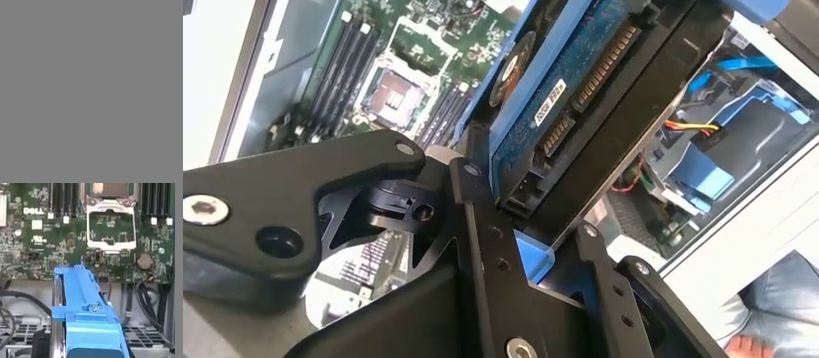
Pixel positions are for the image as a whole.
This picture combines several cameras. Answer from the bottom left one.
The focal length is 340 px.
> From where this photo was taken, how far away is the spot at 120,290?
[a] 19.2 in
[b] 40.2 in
[a]
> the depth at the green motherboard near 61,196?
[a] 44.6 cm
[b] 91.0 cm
[a]
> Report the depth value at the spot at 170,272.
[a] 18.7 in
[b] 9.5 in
[a]
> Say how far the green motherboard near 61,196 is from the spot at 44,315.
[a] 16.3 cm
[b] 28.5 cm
[a]
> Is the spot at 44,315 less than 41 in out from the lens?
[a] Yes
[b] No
[a]
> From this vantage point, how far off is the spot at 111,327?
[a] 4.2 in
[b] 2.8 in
[a]
